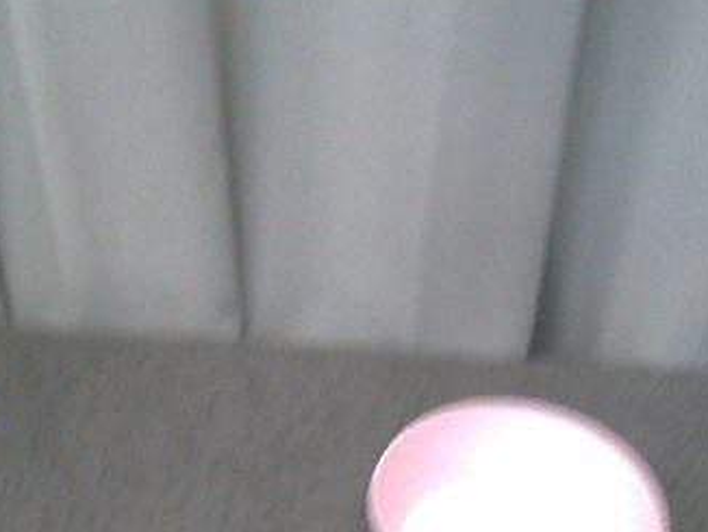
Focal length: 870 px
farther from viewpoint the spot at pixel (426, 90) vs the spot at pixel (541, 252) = The spot at pixel (541, 252).
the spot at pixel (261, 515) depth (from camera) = 41.9 cm.
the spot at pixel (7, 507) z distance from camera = 42.2 cm.
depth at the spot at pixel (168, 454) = 45.6 cm.
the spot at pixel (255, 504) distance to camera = 42.4 cm.
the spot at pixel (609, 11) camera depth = 42.7 cm.
